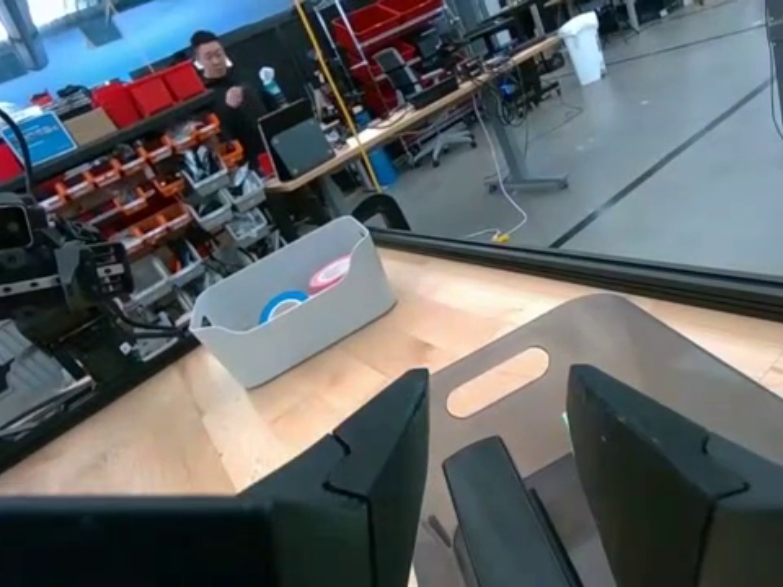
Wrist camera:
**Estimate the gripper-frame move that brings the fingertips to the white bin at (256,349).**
191 mm left, 167 mm down and 357 mm forward

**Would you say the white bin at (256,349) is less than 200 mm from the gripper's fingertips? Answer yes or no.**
no

